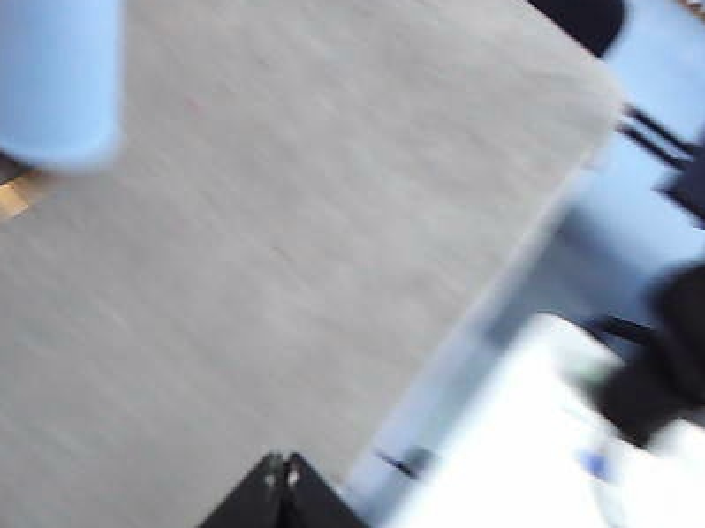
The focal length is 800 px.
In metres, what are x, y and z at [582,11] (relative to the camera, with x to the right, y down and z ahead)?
(0.486, -0.537, 1.816)

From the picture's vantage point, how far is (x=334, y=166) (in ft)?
2.020

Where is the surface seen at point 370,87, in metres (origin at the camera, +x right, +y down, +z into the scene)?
(0.014, -0.149, 0.693)

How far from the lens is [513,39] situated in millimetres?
847

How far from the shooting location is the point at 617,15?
1.847 meters

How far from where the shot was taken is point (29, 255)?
0.453 metres

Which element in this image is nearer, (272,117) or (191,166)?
(191,166)

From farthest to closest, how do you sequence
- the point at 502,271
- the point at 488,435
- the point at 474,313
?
the point at 502,271
the point at 474,313
the point at 488,435

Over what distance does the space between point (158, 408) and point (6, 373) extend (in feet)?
0.269

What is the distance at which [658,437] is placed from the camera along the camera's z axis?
0.561 meters

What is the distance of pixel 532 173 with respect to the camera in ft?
2.372

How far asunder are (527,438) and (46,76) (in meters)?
0.369

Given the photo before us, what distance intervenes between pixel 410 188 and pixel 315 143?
3.26 inches

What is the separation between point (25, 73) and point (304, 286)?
0.712 feet

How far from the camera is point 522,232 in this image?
0.669 m

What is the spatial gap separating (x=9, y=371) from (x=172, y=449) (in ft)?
0.311

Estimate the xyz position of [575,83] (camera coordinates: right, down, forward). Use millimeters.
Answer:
(222, -180, 849)

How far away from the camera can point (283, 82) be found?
2.124ft

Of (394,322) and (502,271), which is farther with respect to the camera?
(502,271)

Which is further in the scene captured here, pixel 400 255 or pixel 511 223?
pixel 511 223

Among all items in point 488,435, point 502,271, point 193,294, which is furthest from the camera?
point 502,271

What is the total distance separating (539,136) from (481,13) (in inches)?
6.59

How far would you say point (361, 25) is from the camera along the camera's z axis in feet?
2.433
